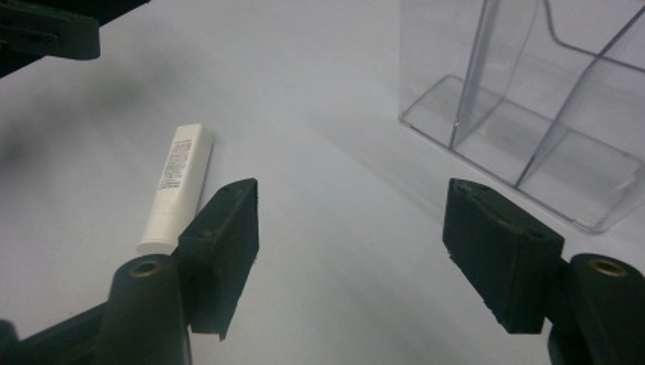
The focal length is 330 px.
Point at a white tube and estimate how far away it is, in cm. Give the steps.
Location: (175, 201)
Endpoints: (159, 185), (197, 199)
Span in pixels = √((197 − 159)² + (199 − 185)²) = 40 px
Actual span ≈ 2.3 cm
Depth = focal length × actual span / span in pixels = 330 × 2.3 / 40 = 19.0 cm
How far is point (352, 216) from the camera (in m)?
0.188
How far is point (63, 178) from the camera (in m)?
0.243
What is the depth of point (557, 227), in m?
0.165
